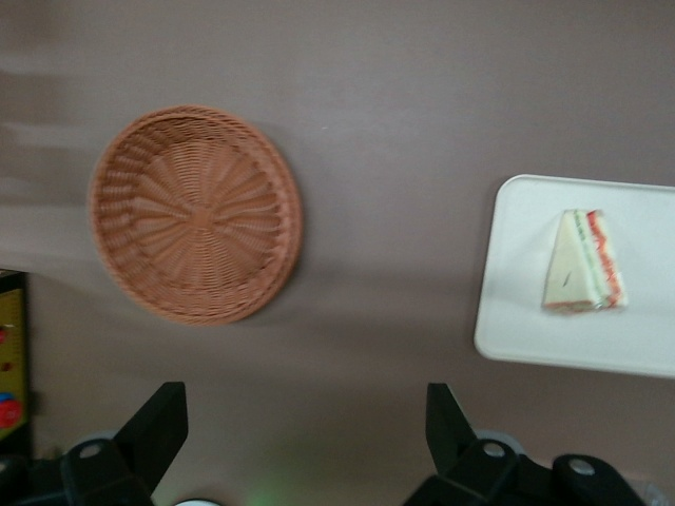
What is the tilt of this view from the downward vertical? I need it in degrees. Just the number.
11
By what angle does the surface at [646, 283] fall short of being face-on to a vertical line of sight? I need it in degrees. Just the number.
0
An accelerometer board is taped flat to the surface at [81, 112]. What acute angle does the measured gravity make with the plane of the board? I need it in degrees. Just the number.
90
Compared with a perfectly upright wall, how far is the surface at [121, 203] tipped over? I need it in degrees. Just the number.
40
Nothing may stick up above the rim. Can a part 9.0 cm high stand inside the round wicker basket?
No
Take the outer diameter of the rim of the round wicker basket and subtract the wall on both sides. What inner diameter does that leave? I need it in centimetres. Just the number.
27.5
